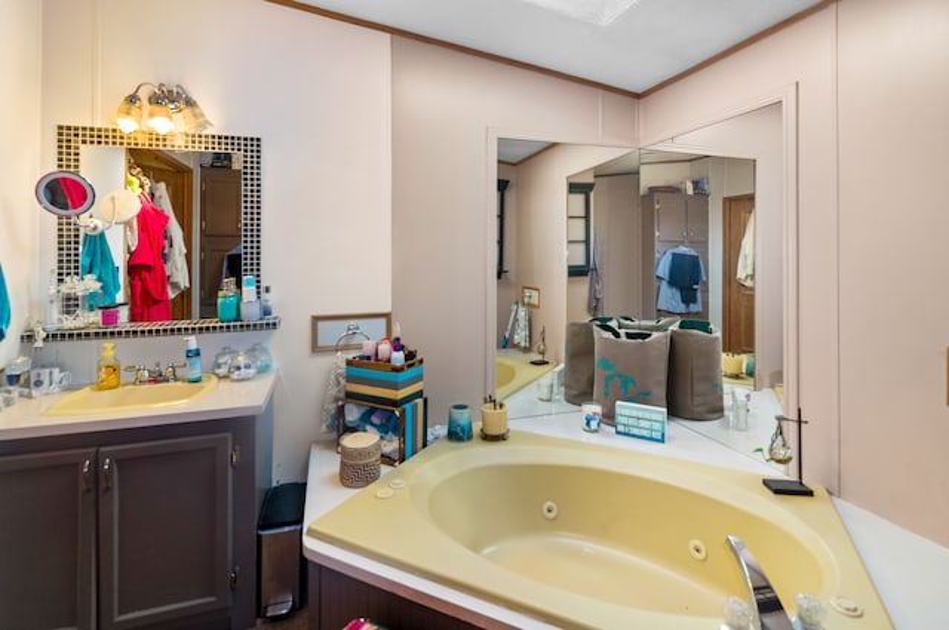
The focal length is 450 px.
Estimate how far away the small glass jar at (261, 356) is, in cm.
193.5
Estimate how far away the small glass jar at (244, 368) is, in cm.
183.7
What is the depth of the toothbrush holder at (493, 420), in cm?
202.3
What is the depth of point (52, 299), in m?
1.723
